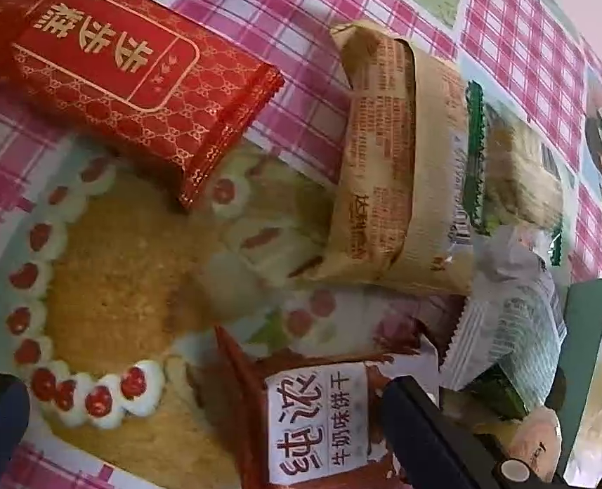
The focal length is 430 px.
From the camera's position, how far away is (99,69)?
0.367 ft

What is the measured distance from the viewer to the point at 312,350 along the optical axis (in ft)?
0.451

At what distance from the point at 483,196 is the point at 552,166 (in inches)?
2.05

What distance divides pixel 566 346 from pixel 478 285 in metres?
0.094

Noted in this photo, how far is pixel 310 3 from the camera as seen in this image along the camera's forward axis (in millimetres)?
168

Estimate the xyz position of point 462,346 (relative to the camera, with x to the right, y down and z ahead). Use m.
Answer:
(0.058, 0.034, 0.141)

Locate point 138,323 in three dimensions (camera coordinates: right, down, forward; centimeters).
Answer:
(-4.6, 2.3, 11.5)

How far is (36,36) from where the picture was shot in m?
0.106

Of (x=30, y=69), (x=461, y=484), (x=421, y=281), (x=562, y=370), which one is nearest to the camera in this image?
(x=461, y=484)

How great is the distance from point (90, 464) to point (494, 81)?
0.256 metres

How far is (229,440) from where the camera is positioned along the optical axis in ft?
0.395

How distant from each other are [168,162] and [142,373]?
61 mm

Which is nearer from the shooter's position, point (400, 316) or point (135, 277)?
point (135, 277)

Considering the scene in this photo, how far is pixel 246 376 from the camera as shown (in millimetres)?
108

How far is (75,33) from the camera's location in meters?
0.111

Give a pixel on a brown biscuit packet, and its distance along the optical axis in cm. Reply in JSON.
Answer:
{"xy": [315, 428], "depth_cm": 10.8}

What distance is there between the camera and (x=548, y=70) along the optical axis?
24.7 centimetres

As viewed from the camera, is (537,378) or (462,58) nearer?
(537,378)
